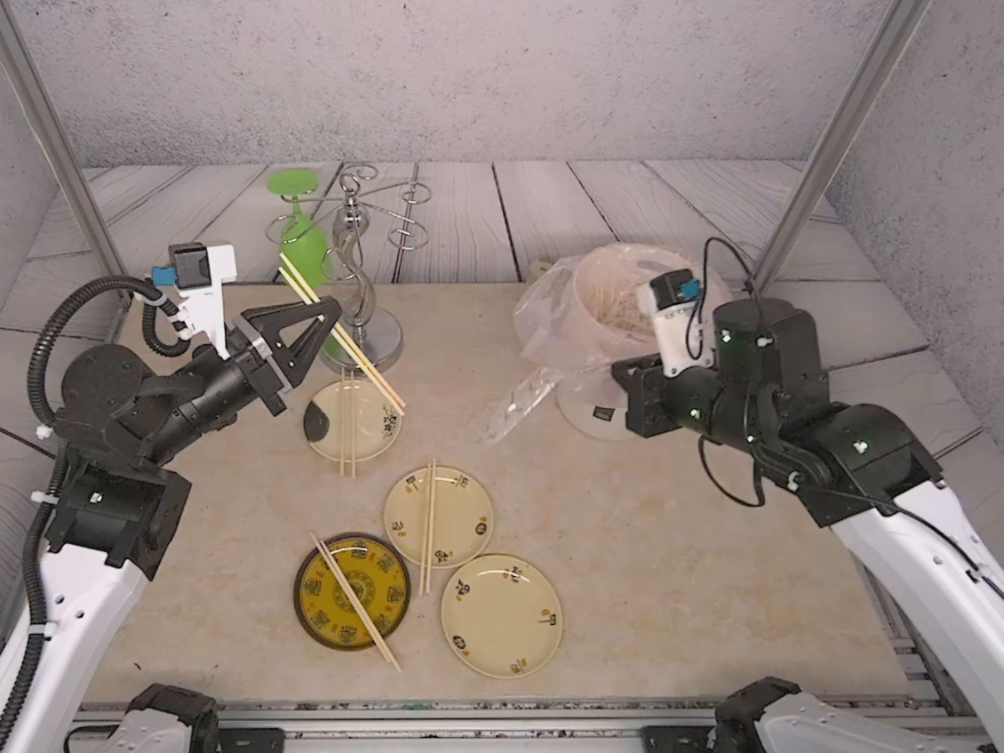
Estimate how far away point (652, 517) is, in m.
0.942
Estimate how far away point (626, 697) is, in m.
0.804
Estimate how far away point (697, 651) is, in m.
0.830
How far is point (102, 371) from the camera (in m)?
0.466
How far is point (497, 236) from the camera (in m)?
1.193
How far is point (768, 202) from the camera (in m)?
1.141
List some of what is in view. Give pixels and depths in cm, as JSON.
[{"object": "silver metal hook stand", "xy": [356, 189], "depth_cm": 91.0}, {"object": "yellow patterned plate", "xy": [377, 577], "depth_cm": 88.6}]
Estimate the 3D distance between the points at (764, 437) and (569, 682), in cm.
46.8
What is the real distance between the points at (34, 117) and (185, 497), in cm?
72.6
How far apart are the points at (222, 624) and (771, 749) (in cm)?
61.7
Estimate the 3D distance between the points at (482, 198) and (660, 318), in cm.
57.5
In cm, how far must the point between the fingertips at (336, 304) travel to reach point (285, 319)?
5.2
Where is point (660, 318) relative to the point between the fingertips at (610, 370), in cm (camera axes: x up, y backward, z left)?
5.2, 9.6, -1.6
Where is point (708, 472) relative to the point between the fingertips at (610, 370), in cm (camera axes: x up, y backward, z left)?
-8.6, 10.9, -5.4
